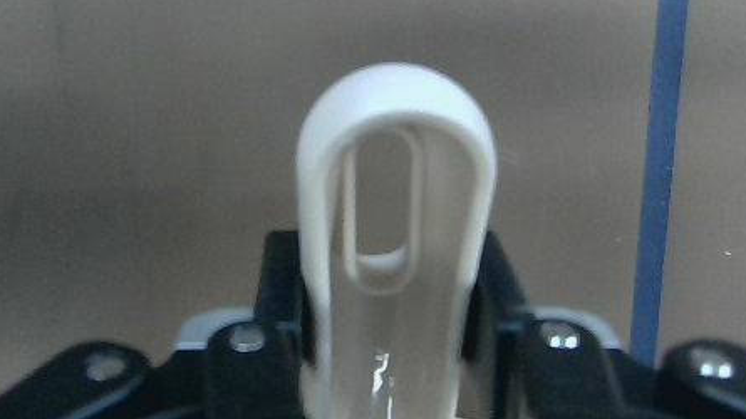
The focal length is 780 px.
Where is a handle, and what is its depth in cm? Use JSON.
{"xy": [388, 309], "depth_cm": 15.6}
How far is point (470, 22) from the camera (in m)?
0.231
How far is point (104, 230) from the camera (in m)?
0.236
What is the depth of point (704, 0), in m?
0.234
